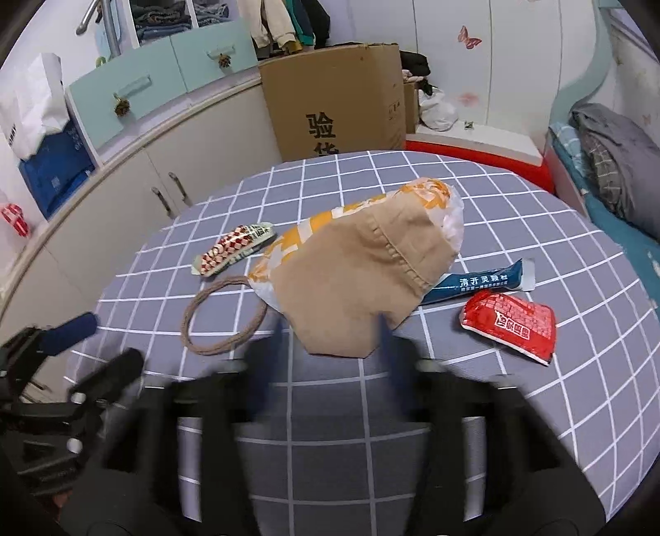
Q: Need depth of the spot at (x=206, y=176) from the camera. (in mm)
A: About 720 mm
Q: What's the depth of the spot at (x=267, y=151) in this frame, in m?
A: About 0.938 m
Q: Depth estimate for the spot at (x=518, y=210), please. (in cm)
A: About 17.6 cm
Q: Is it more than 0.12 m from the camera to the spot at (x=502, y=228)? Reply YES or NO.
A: YES
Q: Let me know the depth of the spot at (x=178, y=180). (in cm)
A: About 62.8 cm
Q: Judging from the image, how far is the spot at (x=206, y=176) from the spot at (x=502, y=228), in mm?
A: About 805 mm
